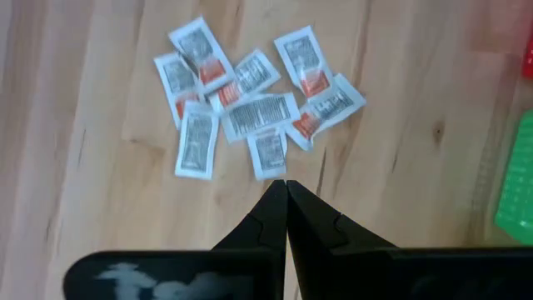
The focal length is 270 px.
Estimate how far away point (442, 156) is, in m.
0.21
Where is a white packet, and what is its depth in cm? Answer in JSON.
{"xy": [325, 112], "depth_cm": 21.8}
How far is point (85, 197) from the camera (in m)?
0.24
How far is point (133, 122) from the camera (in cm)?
23.5
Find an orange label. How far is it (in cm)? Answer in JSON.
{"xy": [315, 83], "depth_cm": 21.9}
